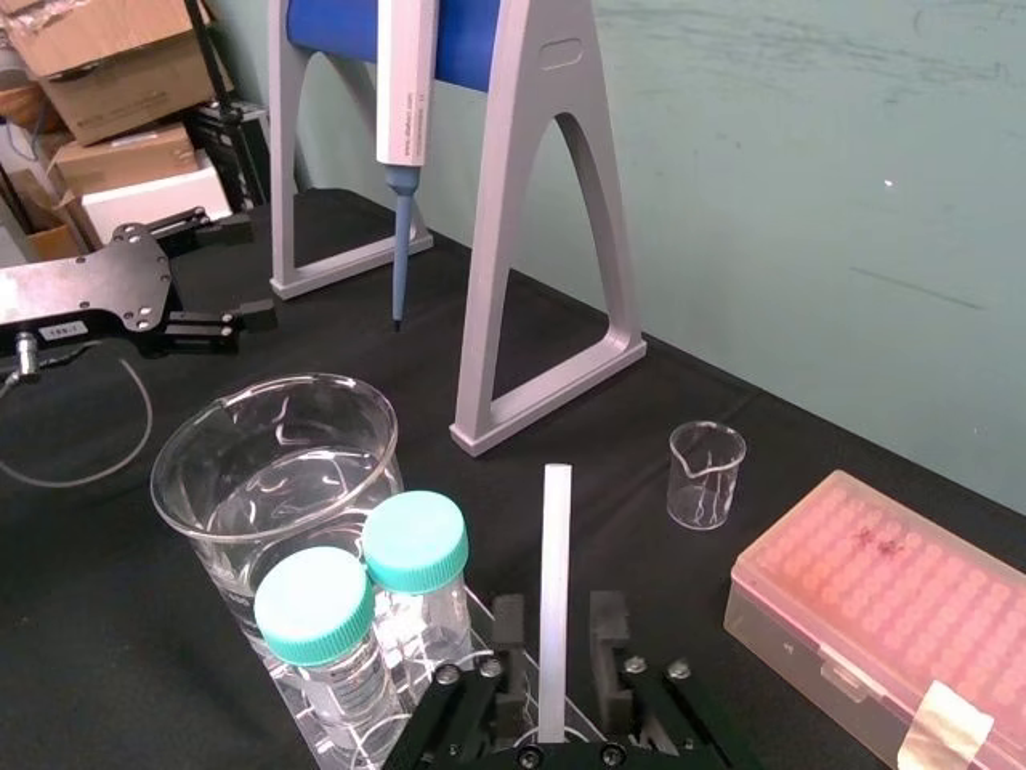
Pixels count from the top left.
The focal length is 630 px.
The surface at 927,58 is 16.4 centimetres above the table.
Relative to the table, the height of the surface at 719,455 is 3.7 centimetres.
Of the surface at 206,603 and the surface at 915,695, the surface at 915,695 is higher.
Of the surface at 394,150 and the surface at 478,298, the surface at 478,298 is lower.
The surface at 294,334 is 0.0 centimetres above the table.
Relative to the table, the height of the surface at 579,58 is 21.6 centimetres.
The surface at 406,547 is 12.3 centimetres above the table.
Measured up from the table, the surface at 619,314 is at 4.0 centimetres.
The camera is 28.4 centimetres above the table.
